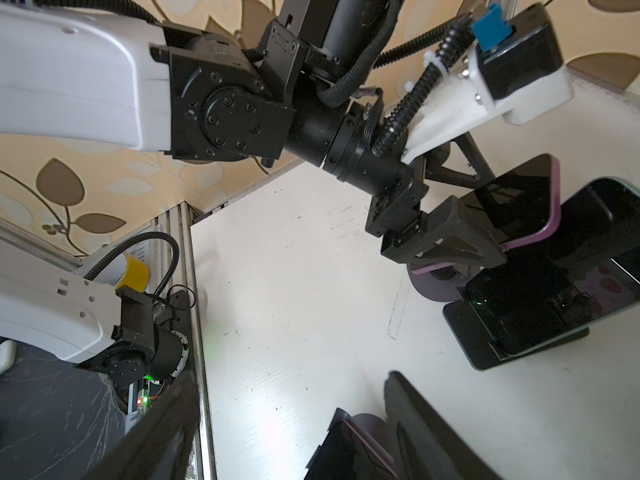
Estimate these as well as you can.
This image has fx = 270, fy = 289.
**Is the black holder at pixel (x=479, y=345) located at a straight-line distance greater than 120 mm from the gripper's fingertips?
1. No 2. Yes**
2

**Looking at this wrist camera image, in which direction, left or right, would the phone stand at pixel (x=433, y=291) have to be shifted to sit in line with the gripper?
1. right 2. left**
2

**Would moving the gripper ahead by 500 mm carry its fingertips past the phone stand at pixel (x=433, y=291)?
1. No 2. Yes**
2

